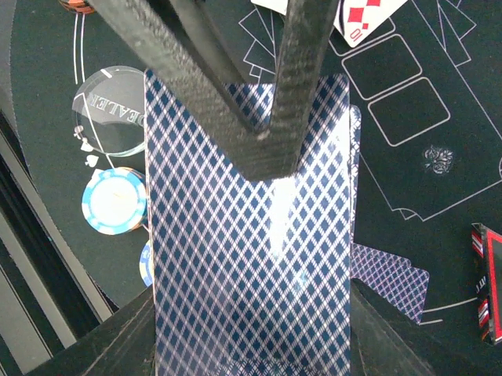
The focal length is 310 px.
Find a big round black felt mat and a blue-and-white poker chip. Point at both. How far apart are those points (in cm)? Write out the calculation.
Big round black felt mat: pixel (448, 227), depth ≈ 19.0 cm
Blue-and-white poker chip: pixel (115, 201), depth ≈ 18.3 cm
Offset across the image ≈ 20.5 cm
Depth offset = 19.0 - 18.3 = 0.7 cm
Straight-line distance = √(offset across the image² + depth offset²) = √(20.5² + 0.7²) = 20.5 cm
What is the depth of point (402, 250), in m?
0.189
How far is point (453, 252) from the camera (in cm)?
18.7
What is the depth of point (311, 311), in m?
0.084
